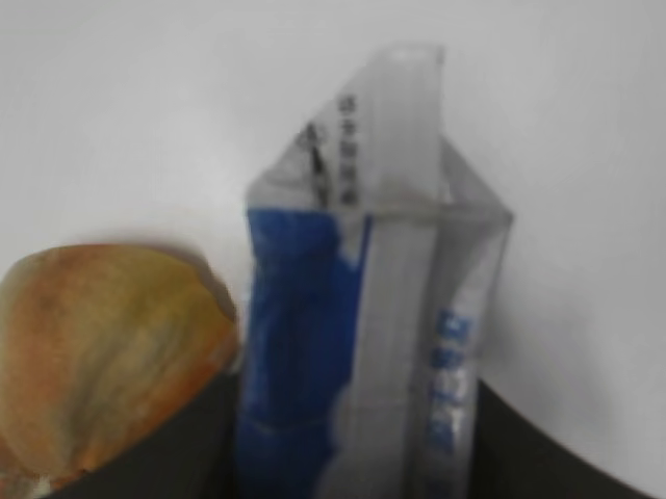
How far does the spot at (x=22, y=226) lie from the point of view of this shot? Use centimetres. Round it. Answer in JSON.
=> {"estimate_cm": 15}
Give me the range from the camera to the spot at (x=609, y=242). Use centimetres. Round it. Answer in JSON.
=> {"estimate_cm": 16}
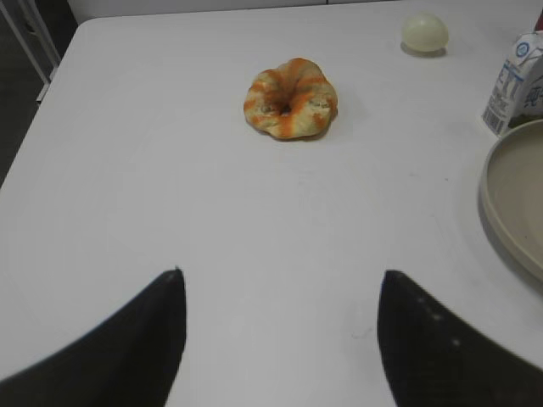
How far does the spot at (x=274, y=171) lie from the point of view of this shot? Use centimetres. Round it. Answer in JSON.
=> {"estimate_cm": 43}
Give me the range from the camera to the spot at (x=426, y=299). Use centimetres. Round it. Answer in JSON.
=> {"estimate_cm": 10}
